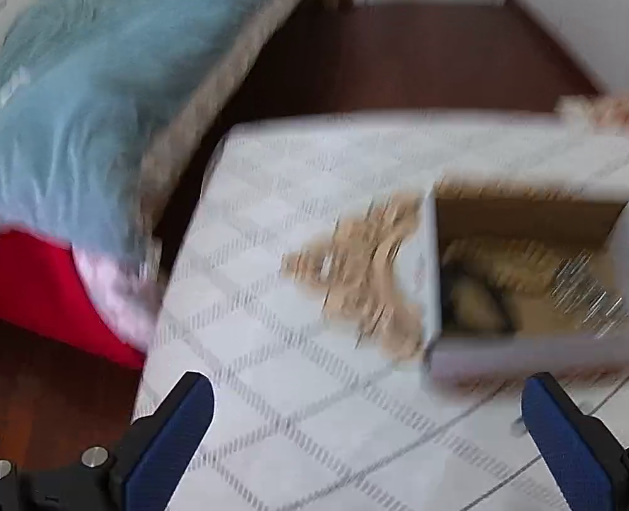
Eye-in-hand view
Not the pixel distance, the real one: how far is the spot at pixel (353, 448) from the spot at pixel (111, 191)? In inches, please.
~13.8 in

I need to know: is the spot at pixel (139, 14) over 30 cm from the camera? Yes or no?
Yes

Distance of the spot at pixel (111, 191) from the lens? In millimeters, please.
It's roughly 383 mm from the lens.

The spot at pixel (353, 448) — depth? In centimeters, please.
That's 24.1 cm.

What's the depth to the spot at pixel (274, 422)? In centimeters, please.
26.3 cm or so.

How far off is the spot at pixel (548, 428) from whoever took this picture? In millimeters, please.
83 mm or so.

